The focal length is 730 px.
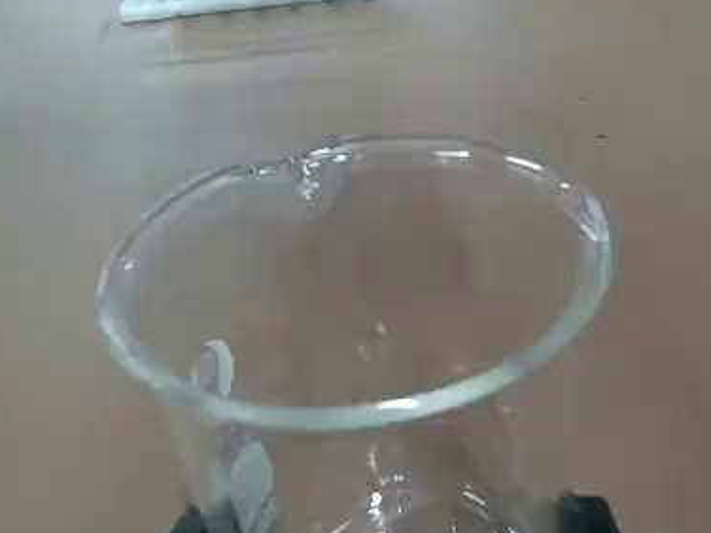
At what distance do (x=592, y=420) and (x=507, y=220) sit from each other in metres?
0.07

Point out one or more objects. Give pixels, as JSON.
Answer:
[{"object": "beaker", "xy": [360, 369]}]

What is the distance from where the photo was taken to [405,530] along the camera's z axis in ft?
0.57

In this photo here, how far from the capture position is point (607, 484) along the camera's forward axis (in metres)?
0.19

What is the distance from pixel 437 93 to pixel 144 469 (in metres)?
0.29

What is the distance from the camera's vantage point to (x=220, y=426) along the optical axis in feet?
0.41

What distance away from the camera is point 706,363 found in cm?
21.8

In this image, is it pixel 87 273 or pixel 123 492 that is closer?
pixel 123 492

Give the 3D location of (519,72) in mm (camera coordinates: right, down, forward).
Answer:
(104, -123, 454)

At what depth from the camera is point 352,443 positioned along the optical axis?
0.597 feet

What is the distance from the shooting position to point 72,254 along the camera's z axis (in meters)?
0.33

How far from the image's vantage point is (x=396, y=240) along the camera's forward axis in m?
0.18

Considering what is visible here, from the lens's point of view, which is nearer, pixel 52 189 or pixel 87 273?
pixel 87 273

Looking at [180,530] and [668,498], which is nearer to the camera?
[180,530]

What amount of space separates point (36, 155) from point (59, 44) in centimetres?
23.9

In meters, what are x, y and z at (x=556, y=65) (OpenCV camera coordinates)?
(0.129, -0.130, 0.456)

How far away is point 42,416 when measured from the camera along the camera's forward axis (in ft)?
0.79

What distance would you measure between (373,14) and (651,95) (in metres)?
0.28
